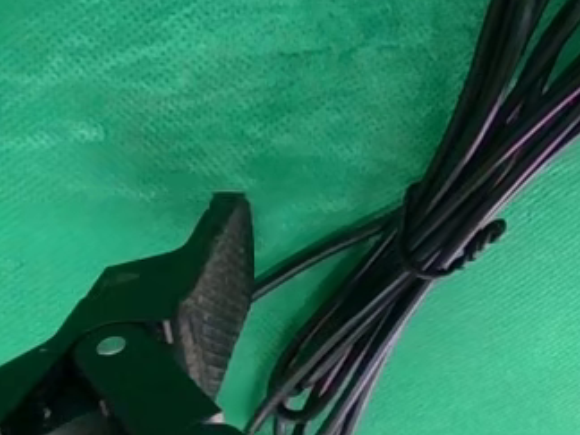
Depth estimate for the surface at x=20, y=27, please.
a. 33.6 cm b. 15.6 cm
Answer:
b. 15.6 cm
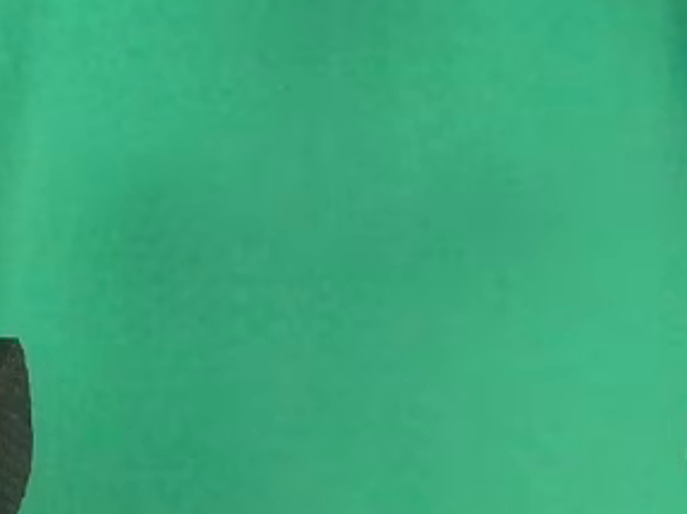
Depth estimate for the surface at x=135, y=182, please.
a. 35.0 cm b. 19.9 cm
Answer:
a. 35.0 cm
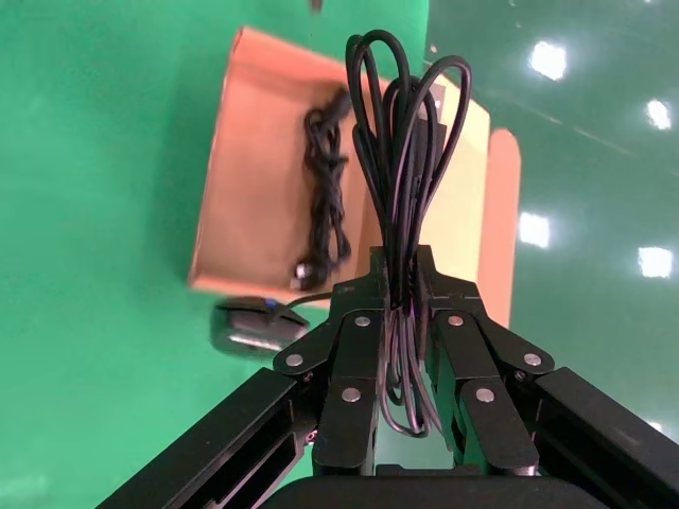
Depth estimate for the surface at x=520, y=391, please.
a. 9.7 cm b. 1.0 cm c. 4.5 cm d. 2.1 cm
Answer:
a. 9.7 cm
